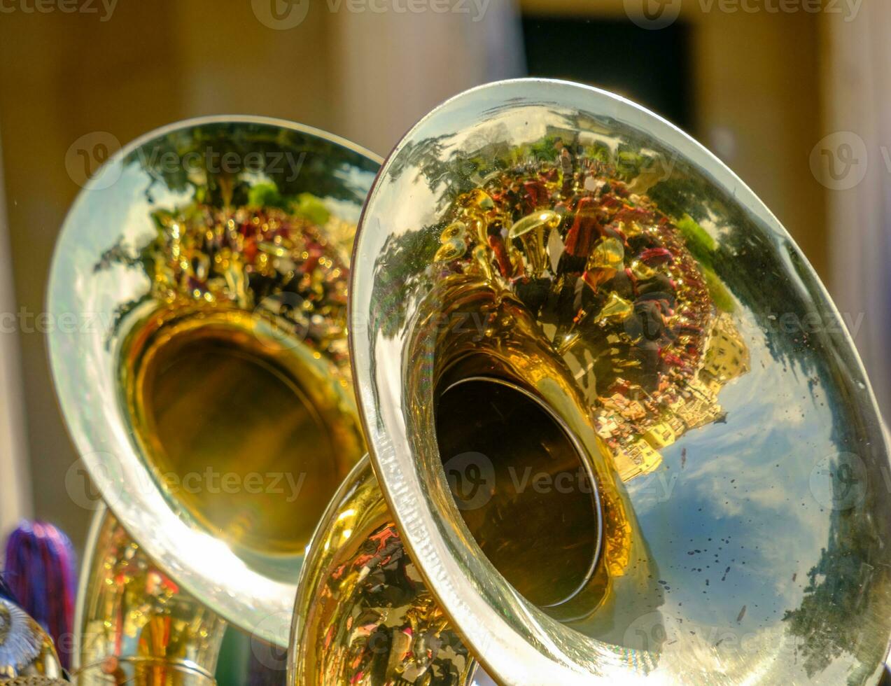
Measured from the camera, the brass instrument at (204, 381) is 75.1 in away.
